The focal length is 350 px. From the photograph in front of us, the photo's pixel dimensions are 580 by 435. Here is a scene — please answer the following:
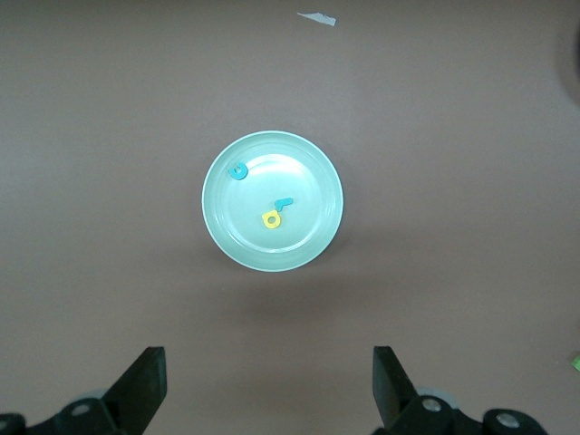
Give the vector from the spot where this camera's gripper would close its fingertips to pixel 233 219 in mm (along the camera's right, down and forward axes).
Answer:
(-76, -65, 349)

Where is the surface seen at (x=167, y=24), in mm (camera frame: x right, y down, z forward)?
(-176, -277, 488)

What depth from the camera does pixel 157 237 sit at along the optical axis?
0.525 metres

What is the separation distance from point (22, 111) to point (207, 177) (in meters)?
0.292

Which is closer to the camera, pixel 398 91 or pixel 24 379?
pixel 398 91

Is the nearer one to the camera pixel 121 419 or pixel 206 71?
pixel 121 419

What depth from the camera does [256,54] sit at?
0.491 metres

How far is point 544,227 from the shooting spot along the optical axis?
1.696 ft

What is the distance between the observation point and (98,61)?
0.495 meters

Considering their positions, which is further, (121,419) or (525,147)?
(525,147)

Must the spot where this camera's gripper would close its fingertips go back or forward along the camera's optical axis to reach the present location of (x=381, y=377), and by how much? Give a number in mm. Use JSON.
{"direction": "back", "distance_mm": 31}

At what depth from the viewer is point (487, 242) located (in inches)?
20.50

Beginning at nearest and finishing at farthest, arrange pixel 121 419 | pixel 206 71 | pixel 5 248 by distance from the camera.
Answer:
1. pixel 121 419
2. pixel 206 71
3. pixel 5 248

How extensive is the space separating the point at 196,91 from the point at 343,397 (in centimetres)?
51.5

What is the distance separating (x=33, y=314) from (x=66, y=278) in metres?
0.080

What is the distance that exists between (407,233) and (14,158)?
0.591m

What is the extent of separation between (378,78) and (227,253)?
32.7 centimetres

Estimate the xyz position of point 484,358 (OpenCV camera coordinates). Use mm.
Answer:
(299, 214, 543)

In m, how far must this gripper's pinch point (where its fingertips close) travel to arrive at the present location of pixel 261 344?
0.403

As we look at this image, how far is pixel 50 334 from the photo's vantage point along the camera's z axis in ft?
1.790

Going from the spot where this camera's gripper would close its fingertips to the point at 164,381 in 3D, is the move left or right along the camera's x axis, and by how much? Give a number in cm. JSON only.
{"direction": "left", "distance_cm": 4.5}

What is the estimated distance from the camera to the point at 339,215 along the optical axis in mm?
495

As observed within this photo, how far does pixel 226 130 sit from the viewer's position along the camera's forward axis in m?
0.505

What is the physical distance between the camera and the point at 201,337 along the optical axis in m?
0.543

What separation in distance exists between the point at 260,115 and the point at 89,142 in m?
0.254

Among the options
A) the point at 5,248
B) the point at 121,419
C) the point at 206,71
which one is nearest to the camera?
the point at 121,419

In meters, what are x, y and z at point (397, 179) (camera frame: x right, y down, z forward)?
(0.152, -0.061, 0.511)
